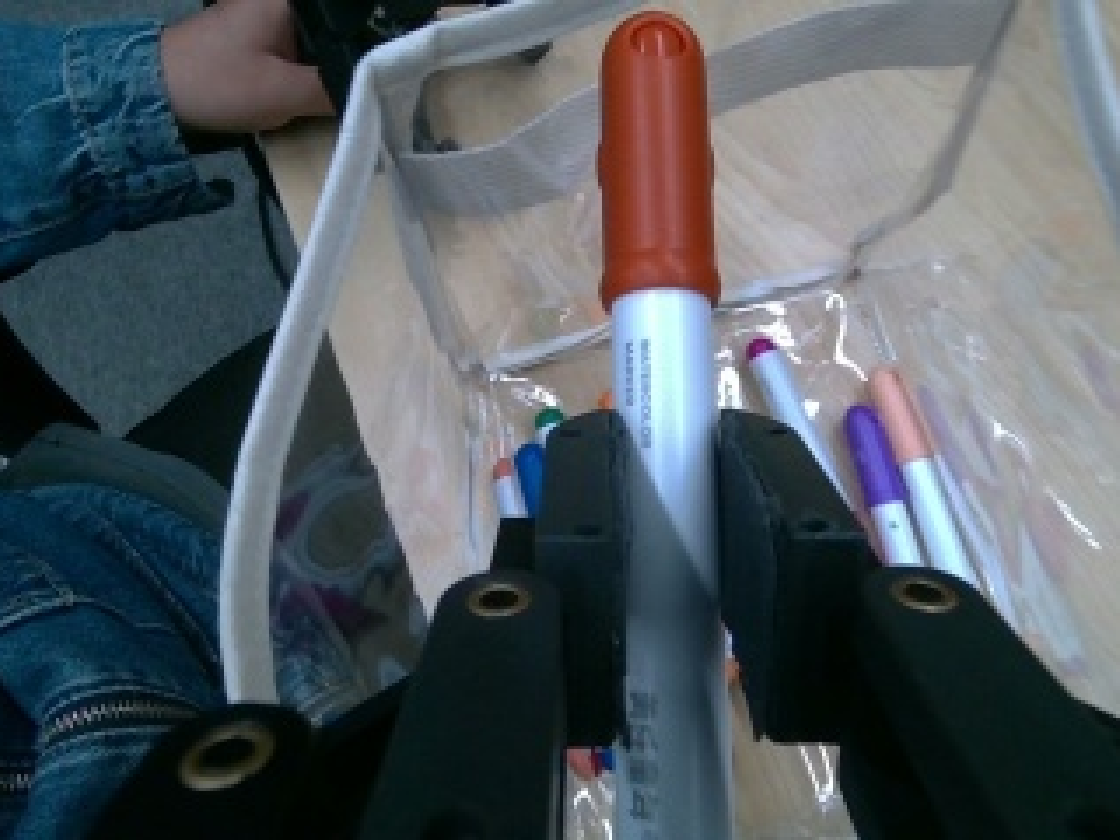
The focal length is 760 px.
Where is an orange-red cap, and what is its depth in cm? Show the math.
Position in the image: (652, 166)
Endpoints: (598, 160), (707, 156)
Span in pixels = sqrt((707 - 598)^2 + (160 - 156)^2) = 109 px
Actual span ≈ 1.9 cm
Depth = focal length * actual span / span in pixels = 760 * 1.9 / 109 = 13.2 cm
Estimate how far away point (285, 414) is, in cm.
14.4
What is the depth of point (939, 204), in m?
0.389
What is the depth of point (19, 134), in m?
0.357
